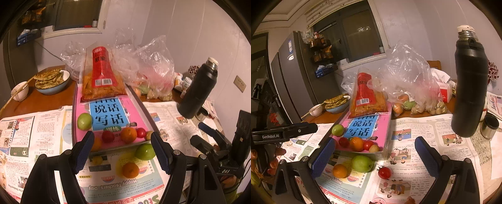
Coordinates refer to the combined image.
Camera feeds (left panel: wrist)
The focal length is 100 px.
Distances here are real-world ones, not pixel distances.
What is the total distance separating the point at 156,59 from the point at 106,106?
26.4 cm

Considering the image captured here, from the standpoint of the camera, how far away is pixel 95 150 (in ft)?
0.61

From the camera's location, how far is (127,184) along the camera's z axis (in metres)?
0.17

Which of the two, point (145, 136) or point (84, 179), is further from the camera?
point (145, 136)

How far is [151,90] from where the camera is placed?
16.84 inches

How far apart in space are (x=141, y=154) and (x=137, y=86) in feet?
0.88

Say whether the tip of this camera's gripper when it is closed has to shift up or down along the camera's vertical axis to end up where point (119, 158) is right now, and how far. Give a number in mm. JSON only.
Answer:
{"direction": "down", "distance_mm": 92}

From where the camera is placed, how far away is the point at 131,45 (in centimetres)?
38.6

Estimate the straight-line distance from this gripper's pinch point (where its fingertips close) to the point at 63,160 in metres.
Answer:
0.09

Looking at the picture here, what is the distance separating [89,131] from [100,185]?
15.0 cm

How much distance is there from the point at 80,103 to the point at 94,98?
0.165 feet

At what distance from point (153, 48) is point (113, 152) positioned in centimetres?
38.1

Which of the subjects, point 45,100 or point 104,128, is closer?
point 104,128

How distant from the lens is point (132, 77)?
0.37 m

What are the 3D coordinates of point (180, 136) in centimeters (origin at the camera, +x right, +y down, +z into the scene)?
(20.5, 10.6, 29.2)

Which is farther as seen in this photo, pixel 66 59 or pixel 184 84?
pixel 184 84

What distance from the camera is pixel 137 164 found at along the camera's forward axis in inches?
8.34

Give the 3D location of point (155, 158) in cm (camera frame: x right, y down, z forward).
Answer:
(8.8, 14.0, 23.0)

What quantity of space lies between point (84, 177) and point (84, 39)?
1.32 m

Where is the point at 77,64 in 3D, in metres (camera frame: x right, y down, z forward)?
(-0.214, -0.199, 0.380)

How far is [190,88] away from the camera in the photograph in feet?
1.11

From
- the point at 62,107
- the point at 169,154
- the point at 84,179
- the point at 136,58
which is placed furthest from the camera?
the point at 136,58

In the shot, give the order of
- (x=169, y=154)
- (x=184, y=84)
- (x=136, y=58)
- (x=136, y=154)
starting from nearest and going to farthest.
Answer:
1. (x=169, y=154)
2. (x=136, y=154)
3. (x=136, y=58)
4. (x=184, y=84)

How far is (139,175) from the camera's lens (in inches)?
7.43

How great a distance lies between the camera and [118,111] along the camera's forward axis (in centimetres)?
32.1

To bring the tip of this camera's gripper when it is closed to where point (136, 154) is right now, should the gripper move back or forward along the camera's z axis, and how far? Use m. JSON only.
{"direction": "forward", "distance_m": 0.084}

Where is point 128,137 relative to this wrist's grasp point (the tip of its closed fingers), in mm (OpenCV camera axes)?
(13, 37, 94)
